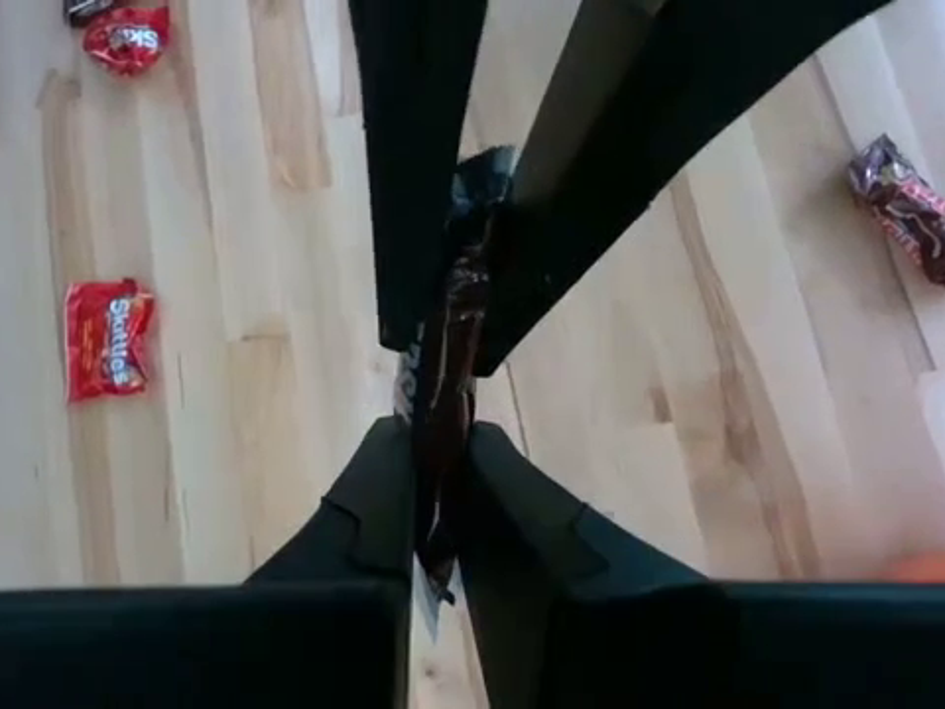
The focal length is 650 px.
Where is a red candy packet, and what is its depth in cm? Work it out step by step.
Pixel: (107, 306)
Opposite edges: (109, 282), (109, 394)
Apparent size = 394 - 282 = 112 px
Real size ≈ 7.7 cm
Distance from the camera = focal length · real size / apparent size = 650 · 7.7 / 112 = 44.7 cm
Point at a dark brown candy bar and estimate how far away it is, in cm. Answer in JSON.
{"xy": [912, 209], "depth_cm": 34.6}
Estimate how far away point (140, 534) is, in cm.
41.0
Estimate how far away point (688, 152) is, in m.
0.07
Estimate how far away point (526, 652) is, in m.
0.07
